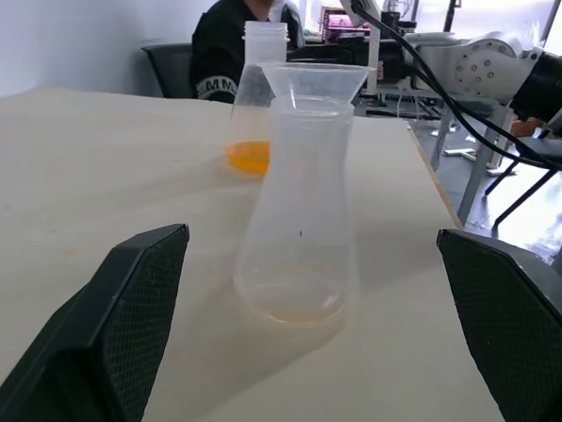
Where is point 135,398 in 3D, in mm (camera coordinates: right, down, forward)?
(-27, 35, 68)

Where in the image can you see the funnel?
(310, 81)

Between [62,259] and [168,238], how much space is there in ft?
0.765

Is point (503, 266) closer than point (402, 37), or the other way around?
point (503, 266)

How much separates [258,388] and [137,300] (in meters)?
0.145

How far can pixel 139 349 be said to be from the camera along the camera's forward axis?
0.226 feet

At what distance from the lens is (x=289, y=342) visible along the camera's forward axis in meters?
0.218

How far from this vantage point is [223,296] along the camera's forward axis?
9.71 inches

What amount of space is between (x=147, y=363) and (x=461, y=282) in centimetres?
7.3

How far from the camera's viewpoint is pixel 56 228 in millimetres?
311

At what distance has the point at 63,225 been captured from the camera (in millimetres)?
318

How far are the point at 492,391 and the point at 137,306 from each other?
7.3 cm

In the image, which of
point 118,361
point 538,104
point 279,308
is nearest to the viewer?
point 118,361

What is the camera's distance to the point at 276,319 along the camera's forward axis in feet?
0.758

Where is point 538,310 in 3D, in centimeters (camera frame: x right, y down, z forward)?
(4.5, 1.7, 6.3)

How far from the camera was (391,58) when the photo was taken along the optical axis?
14.22 inches

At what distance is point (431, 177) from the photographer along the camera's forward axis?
493 millimetres
